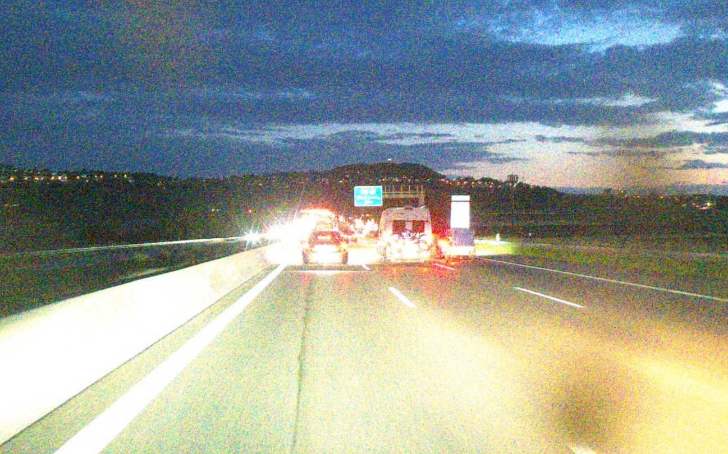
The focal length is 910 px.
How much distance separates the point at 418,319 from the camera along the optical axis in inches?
612

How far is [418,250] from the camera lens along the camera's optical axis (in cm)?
3764

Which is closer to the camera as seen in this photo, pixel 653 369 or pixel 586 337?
pixel 653 369

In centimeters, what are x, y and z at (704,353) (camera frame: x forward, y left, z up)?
(1139, -424, -151)

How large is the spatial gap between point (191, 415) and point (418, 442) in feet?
6.58

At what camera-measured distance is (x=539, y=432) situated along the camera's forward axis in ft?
22.9

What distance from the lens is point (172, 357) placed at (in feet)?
35.2

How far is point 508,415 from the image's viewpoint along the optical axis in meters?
7.59

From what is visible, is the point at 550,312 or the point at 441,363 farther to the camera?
the point at 550,312

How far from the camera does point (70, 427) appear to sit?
6.94 m

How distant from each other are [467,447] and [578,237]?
1905 inches

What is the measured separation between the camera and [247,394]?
8.40m

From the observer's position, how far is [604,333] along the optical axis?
1361 centimetres

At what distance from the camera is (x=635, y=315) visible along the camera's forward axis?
16580 mm

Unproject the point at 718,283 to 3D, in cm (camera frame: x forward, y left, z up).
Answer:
(2622, -1016, -156)

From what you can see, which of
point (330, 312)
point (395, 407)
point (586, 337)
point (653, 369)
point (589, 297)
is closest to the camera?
point (395, 407)

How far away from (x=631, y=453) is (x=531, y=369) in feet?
12.5

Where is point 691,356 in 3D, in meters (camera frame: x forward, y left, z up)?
(11.16, -4.00, -1.52)

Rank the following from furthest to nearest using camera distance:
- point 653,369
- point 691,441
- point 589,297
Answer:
point 589,297
point 653,369
point 691,441

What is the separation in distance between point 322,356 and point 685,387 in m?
4.15

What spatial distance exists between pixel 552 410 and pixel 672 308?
36.6 ft

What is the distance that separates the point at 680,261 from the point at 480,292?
1517cm
